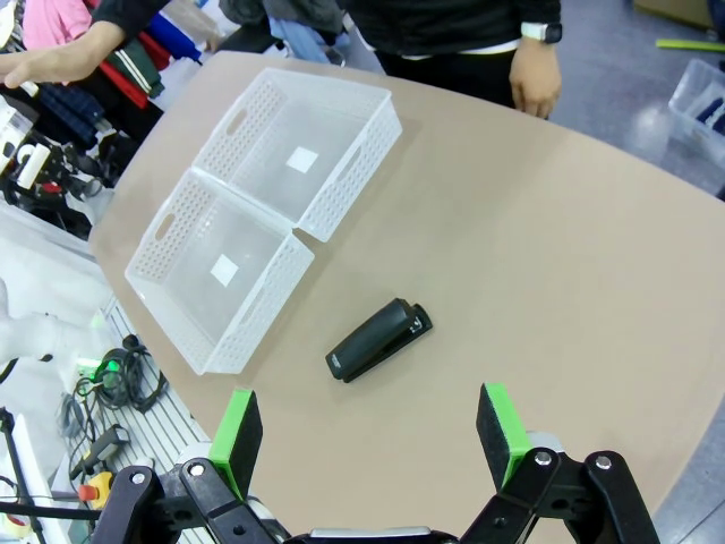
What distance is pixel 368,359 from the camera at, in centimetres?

That's 43.2 cm.

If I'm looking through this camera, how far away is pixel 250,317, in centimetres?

About 49.3 cm from the camera.

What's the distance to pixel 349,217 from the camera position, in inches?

Roughly 21.3 in from the viewpoint.

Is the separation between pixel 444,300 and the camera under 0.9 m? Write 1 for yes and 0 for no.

1

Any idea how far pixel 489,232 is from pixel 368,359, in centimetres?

Around 19.5 cm, point to point.

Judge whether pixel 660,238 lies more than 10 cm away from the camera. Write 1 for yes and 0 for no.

1

